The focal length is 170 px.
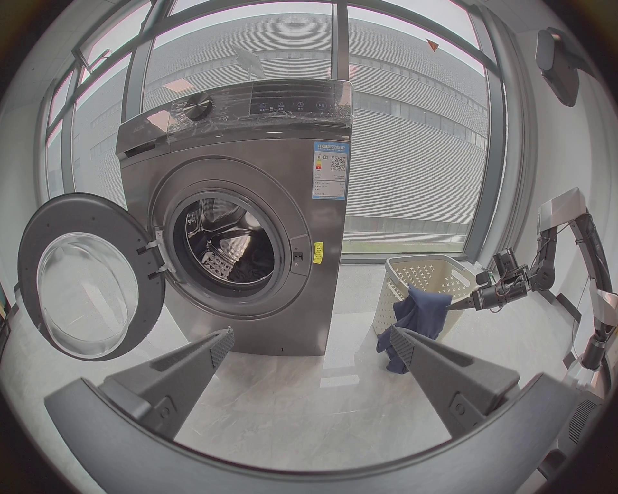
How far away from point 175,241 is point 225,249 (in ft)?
1.096

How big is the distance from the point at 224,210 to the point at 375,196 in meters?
0.953

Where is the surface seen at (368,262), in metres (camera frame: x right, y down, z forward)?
(0.451, 0.121, 1.236)

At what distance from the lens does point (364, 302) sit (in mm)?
881

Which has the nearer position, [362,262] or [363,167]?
[363,167]

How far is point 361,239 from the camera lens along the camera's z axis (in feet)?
4.091

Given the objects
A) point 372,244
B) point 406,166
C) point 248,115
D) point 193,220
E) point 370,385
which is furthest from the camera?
point 372,244

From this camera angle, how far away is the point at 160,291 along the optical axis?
1.205ft

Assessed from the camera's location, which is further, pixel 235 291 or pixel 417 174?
pixel 417 174

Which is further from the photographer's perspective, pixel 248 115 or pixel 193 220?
pixel 193 220

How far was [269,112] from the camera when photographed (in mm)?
244

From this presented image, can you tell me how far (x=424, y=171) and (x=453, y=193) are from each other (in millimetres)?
381

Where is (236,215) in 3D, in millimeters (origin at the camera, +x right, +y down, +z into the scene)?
(-289, -124, 627)

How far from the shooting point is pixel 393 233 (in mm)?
1236

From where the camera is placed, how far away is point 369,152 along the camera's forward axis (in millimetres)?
961

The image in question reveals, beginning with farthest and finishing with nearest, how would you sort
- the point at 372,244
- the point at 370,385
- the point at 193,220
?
the point at 372,244
the point at 193,220
the point at 370,385

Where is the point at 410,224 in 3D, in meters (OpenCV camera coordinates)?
(0.816, -0.173, 1.210)

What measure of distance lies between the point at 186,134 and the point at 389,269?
0.694 m

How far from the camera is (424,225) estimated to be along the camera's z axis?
1.218 m

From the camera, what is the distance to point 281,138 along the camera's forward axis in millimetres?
272

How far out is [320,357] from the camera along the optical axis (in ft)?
1.952

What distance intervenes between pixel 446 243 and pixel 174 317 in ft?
6.601

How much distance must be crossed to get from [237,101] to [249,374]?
2.630 ft
